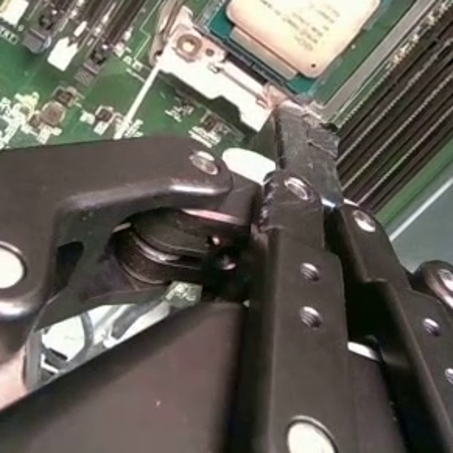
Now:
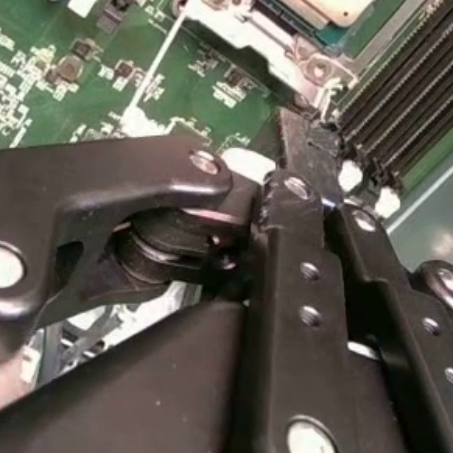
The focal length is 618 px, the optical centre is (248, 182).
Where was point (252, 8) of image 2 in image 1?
[225, 59]
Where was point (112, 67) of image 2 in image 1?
[93, 113]
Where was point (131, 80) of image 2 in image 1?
[111, 124]
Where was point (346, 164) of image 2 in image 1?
hidden
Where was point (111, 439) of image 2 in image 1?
on the gripper
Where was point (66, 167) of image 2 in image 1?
on the gripper
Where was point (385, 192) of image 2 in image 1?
hidden
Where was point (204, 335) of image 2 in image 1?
on the gripper
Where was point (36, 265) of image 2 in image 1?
on the gripper
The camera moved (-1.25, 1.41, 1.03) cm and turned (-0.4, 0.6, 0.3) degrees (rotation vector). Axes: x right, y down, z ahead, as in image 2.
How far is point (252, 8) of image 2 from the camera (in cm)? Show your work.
Same point in image 1: (225, 59)
Lens distortion: small
Corrected for the turn = (225, 59) rotated by (0.4, -0.6, -0.3) degrees = (218, 55)
Disparity in y = 55 - 8 = 47 px
Pixels from centre = 55 - 182 = -127 px
Depth = (focal length * move down - pixels from centre * move ahead) / disparity = (618 * 1.41 - (-127) * 1.03) / 47 = (871.38 - (-130.81)) / 47 = 1002.19 / 47 = 21.3 cm
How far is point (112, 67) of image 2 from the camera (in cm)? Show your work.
Same point in image 1: (93, 113)
Lens distortion: small
Corrected for the turn = (93, 113) rotated by (0.4, -0.6, -0.3) degrees = (86, 109)
Disparity in y = 109 - 67 = 42 px
Pixels from centre = 109 - 182 = -73 px
Depth = (focal length * move down - pixels from centre * move ahead) / disparity = (618 * 1.41 - (-73) * 1.03) / 42 = (871.38 - (-75.19)) / 42 = 946.57 / 42 = 22.5 cm
